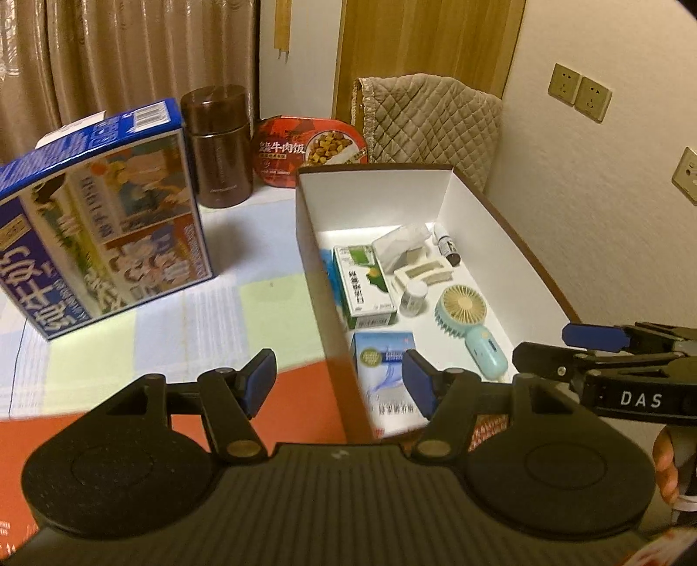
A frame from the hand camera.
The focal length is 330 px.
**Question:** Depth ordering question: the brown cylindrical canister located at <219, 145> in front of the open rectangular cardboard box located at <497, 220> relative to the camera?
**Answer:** no

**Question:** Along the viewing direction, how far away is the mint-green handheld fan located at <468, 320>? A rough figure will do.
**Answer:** 36 centimetres

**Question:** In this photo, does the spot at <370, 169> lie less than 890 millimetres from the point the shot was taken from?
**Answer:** yes

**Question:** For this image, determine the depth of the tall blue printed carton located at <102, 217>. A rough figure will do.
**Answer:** 27 centimetres

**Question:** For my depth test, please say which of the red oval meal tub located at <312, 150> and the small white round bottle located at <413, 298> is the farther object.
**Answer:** the red oval meal tub

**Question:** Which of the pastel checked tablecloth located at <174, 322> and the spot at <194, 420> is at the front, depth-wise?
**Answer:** the spot at <194, 420>

